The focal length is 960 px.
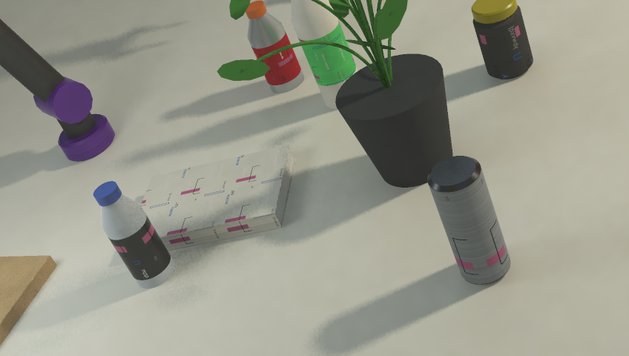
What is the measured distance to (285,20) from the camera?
5.344 feet

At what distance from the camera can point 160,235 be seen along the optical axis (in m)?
1.207

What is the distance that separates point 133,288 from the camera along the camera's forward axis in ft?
3.877

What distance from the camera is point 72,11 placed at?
6.653 ft

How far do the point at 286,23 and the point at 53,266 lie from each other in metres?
0.595

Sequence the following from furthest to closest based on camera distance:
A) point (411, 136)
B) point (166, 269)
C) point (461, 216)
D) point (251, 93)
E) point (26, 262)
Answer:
point (251, 93)
point (26, 262)
point (166, 269)
point (411, 136)
point (461, 216)

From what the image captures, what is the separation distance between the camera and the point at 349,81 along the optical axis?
115.3 cm

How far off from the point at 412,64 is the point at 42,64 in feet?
1.925

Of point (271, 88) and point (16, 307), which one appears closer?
point (16, 307)

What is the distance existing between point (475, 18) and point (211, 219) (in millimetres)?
420

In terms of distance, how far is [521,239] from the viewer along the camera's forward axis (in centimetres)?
100.9

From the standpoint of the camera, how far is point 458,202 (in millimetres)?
909

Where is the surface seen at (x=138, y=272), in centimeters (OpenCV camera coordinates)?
(-21.3, 11.4, 115.5)

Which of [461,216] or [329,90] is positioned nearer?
[461,216]

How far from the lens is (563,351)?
0.876 metres

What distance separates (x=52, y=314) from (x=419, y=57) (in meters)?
0.556

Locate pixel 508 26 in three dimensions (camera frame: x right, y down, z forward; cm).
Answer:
(24.4, -19.1, 120.2)

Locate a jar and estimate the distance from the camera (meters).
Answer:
(502, 38), 1.210 meters
